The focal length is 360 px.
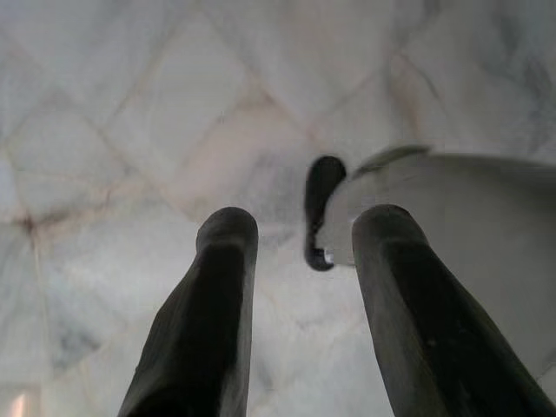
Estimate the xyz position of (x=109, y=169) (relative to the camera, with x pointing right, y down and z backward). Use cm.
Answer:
(-29.9, -6.5, -61.3)

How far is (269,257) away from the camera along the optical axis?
24.41 inches

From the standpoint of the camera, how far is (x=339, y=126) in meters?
0.58

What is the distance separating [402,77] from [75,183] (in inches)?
22.94

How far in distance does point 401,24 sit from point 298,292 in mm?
472

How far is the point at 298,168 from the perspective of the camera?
1.959 ft

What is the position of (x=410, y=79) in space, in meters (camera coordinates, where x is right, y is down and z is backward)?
(0.207, -0.206, -0.571)

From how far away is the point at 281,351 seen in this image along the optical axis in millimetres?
642

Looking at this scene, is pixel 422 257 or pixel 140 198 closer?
pixel 422 257

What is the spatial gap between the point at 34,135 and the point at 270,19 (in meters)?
0.45

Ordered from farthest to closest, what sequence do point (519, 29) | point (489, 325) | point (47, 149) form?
point (47, 149)
point (519, 29)
point (489, 325)

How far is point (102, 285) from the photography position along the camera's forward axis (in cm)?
63.9

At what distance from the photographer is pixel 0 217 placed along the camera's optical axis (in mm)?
635

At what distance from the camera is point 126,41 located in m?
0.58

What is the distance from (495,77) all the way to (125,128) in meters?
0.61

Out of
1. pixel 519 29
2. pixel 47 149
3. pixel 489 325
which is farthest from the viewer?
pixel 47 149

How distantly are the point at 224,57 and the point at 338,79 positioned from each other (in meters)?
0.19

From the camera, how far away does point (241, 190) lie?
60.7cm

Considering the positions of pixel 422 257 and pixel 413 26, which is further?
pixel 413 26

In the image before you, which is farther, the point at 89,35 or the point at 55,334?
the point at 55,334

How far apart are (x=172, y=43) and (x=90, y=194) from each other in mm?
292

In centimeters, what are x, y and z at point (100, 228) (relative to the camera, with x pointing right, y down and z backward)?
(-32.1, 3.8, -62.6)

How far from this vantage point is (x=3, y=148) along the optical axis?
2.029 ft
